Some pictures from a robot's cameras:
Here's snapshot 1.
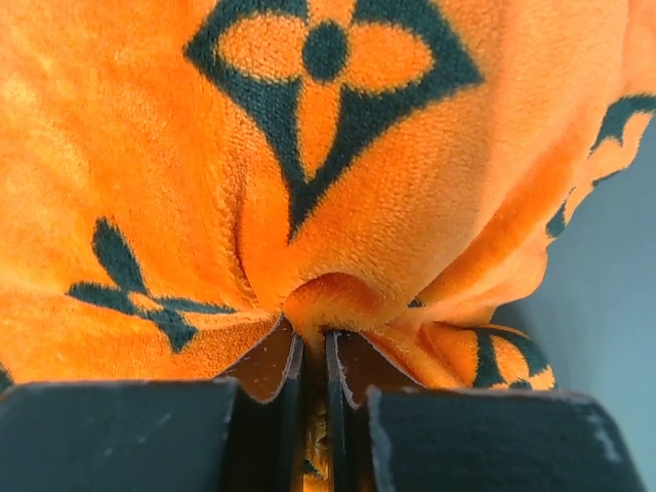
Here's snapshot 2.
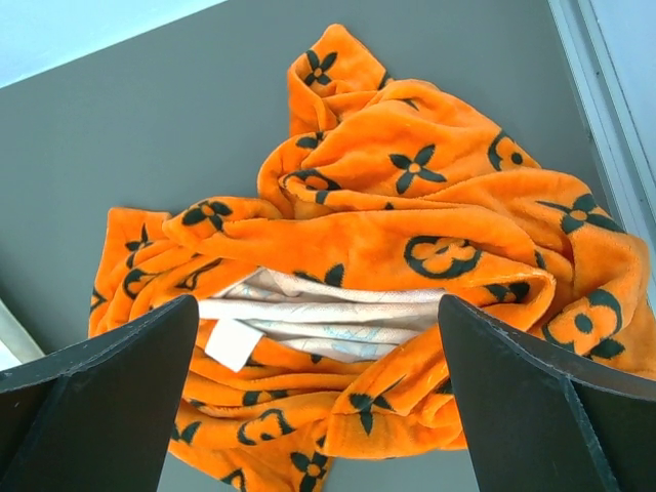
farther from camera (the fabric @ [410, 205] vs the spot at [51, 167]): the spot at [51, 167]
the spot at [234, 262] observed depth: 39.1 cm
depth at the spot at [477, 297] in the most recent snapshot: 29.9 cm
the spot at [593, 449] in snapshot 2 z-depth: 6.4 cm
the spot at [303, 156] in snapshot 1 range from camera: 11.1 cm
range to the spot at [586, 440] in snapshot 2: 6.6 cm
